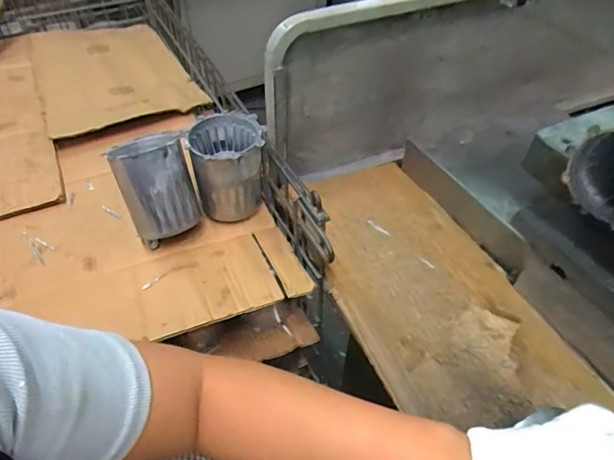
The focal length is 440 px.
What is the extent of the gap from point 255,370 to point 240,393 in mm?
23

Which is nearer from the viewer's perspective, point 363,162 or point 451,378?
point 451,378

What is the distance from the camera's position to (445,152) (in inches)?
25.95

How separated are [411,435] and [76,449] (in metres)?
0.21

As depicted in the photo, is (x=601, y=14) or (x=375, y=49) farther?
(x=375, y=49)

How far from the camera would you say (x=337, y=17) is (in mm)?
557

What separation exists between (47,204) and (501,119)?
70.0 centimetres

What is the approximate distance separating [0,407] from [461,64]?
751mm

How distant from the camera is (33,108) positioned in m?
0.79

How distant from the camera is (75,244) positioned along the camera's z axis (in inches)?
23.23

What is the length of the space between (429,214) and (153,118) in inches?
19.36

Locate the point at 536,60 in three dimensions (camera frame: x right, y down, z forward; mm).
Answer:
(360, -265, 744)

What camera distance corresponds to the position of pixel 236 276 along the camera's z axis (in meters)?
0.54

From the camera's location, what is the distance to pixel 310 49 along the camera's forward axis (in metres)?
0.57

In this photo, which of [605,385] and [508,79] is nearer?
[605,385]

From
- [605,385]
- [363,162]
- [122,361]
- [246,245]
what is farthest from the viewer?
[363,162]

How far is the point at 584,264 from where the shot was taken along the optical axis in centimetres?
46.0

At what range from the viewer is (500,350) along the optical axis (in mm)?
485

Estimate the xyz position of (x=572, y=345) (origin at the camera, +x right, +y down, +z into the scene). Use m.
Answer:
(0.284, 0.125, 0.489)

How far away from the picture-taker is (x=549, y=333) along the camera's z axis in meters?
0.50

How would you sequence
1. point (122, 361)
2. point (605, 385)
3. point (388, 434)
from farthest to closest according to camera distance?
1. point (605, 385)
2. point (388, 434)
3. point (122, 361)

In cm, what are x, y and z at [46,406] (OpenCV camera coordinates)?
(-13.3, 9.0, 21.3)

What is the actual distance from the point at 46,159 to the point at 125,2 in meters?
0.87
